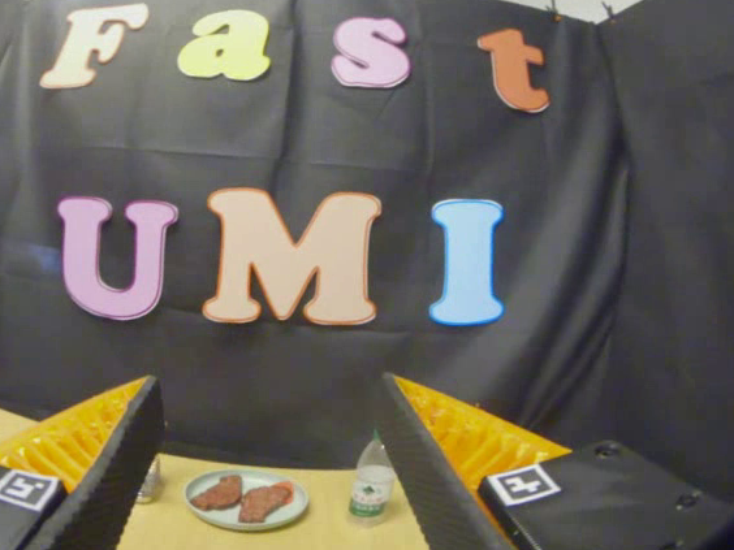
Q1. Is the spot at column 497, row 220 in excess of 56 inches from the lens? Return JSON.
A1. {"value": false}

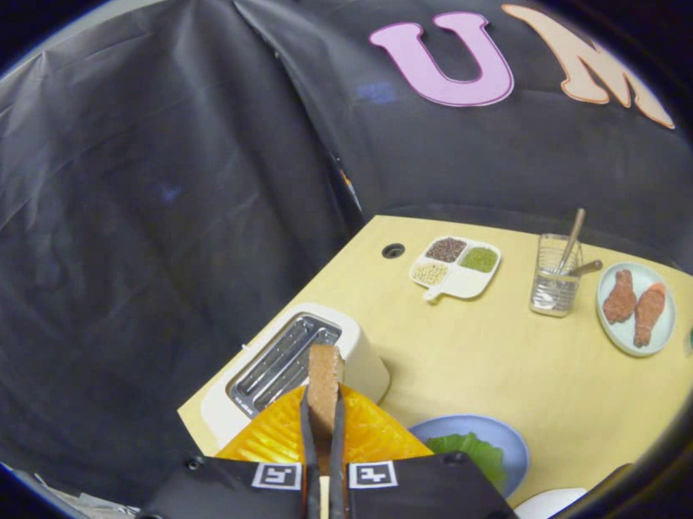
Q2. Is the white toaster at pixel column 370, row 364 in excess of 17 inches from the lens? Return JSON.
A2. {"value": false}

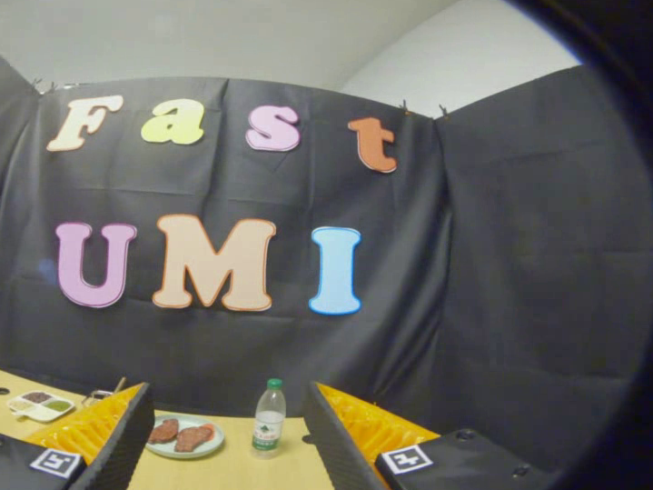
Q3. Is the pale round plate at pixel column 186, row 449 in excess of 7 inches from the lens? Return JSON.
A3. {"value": true}

